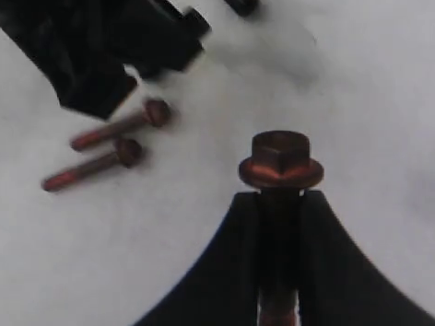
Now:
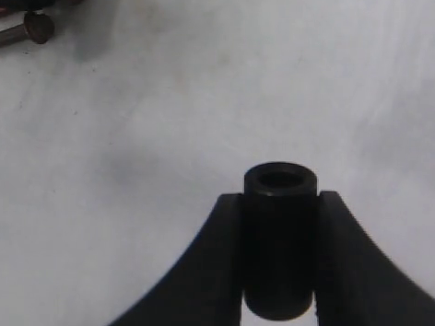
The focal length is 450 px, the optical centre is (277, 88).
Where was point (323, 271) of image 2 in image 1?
on the gripper
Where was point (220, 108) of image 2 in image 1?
hidden
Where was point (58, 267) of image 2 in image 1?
out of view
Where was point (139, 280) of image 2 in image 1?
out of view
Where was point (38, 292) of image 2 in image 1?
out of view
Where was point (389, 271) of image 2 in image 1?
on the gripper
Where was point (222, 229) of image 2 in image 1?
on the gripper
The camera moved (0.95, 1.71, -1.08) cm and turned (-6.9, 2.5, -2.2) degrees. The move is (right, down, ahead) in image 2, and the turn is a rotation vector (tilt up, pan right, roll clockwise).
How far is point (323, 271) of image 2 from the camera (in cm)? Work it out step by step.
Match in image 1: it moves with the camera, so can't triangulate
Depth by eye ≈ 8.7 cm
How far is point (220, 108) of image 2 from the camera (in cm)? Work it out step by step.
Match in image 1: hidden, so can't triangulate
Depth by eye ≈ 26.6 cm
